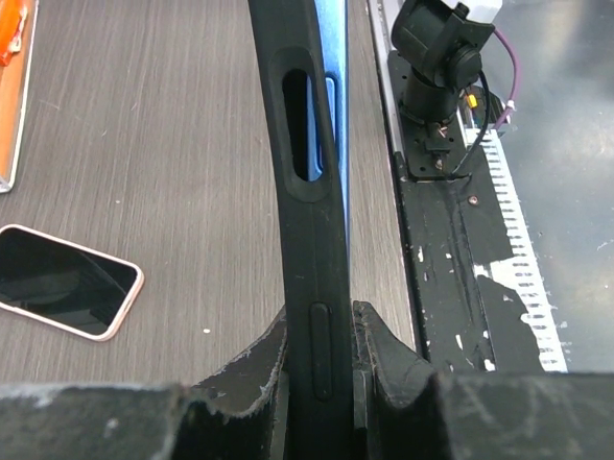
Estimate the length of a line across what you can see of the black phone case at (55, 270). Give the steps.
Actual span ≈ 7.7 cm
Edge pixels: (38, 319), (66, 241)
Span in pixels = sqrt((66 - 38)^2 + (319 - 241)^2) = 83 px
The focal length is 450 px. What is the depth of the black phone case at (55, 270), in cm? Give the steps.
Depth = focal length * actual span / span in pixels = 450 * 7.7 / 83 = 41.7 cm
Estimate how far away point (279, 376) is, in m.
0.085
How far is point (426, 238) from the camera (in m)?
0.469
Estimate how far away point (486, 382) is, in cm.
3.5
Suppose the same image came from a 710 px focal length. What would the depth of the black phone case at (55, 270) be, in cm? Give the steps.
Depth = focal length * actual span / span in pixels = 710 * 7.7 / 83 = 65.9 cm
